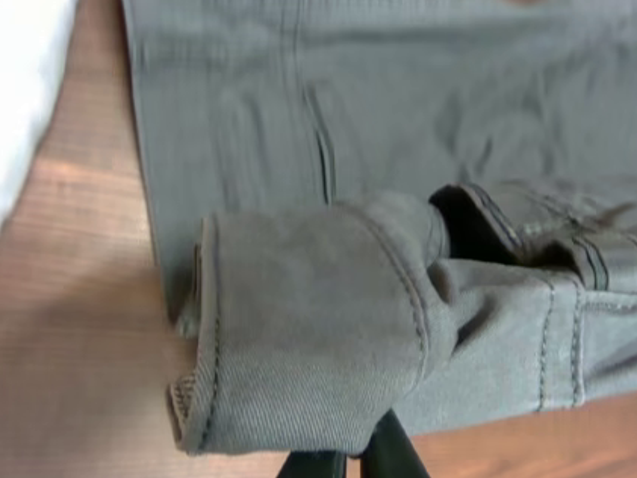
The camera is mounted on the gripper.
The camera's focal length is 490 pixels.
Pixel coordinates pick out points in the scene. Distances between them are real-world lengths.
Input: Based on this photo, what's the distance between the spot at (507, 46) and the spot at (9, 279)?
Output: 35.7 centimeters.
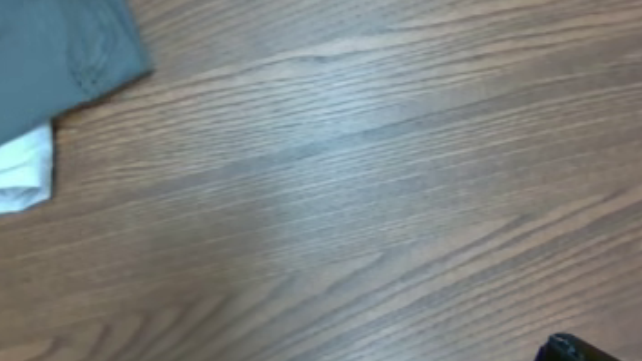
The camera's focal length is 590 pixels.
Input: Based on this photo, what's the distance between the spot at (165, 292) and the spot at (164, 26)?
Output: 20.3 centimeters.
